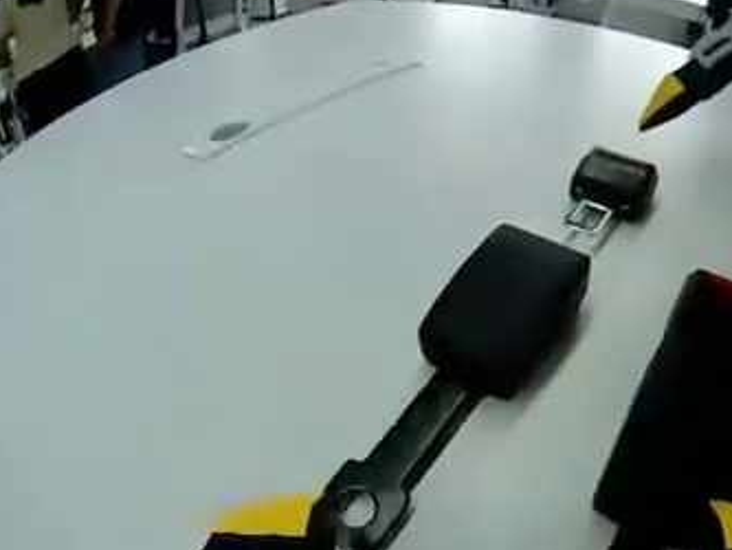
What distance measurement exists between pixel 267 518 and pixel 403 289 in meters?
0.16

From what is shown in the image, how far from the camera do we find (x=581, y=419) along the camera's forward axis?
0.17 metres

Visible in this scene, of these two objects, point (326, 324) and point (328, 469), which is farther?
point (326, 324)

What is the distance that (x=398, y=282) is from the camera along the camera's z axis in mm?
244

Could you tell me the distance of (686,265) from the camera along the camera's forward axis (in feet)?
0.73

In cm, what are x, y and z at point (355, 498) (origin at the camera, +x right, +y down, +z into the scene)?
(-0.8, 8.0, 15.6)

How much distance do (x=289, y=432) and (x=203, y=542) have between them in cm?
6.1

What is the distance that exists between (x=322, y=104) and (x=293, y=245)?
0.23m

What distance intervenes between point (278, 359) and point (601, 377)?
0.15 metres

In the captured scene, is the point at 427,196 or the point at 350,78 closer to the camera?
the point at 427,196

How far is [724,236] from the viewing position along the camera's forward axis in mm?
237

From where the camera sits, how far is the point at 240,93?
51.6 cm

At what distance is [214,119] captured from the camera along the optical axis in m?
0.46

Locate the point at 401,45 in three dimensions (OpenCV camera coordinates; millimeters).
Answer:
(33, -331, 617)

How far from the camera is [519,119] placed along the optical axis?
1.257ft

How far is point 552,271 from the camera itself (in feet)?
0.63

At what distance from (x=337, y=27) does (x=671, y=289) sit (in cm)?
73.9

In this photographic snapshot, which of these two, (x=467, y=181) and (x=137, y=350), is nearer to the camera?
(x=137, y=350)

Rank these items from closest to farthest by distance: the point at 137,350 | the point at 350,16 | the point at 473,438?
the point at 473,438 → the point at 137,350 → the point at 350,16

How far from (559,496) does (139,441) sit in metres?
0.19

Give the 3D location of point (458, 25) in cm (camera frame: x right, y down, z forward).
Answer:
(13.3, -42.9, 70.6)

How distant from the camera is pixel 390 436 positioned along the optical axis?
171mm

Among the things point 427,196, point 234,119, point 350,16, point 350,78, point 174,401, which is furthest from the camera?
point 350,16
